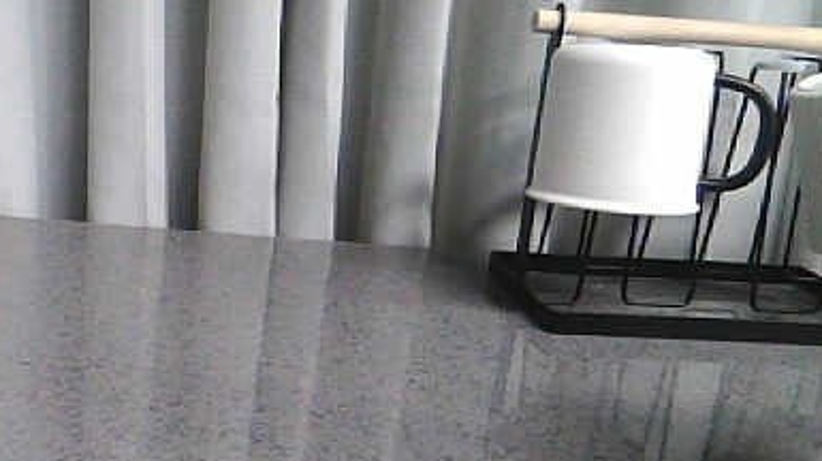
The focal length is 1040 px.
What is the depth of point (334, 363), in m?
0.547
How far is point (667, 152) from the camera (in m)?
0.572
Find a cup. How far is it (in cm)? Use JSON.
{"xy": [624, 105], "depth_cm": 56.6}
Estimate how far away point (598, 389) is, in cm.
53.5
